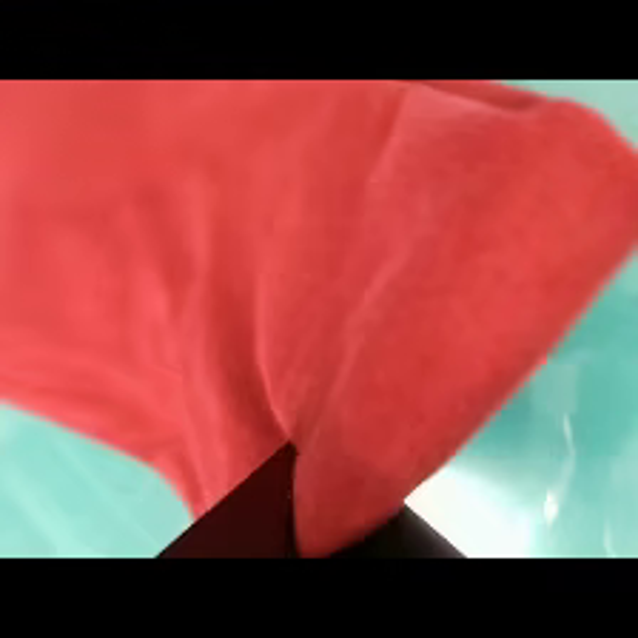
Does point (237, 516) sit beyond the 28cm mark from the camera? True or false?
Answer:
False.
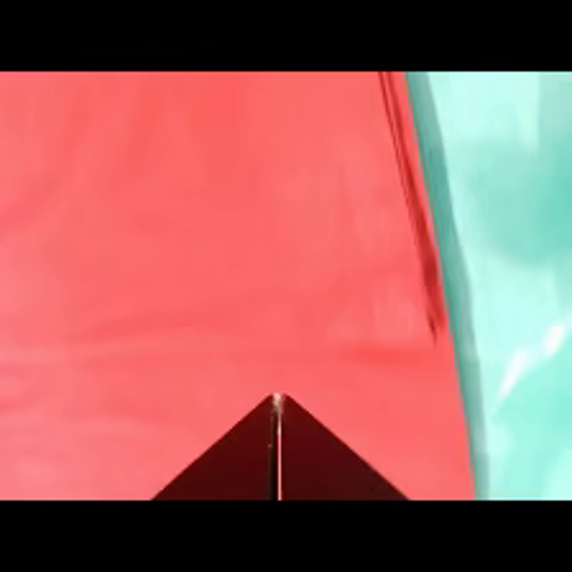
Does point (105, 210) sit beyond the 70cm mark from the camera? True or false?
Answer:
False.
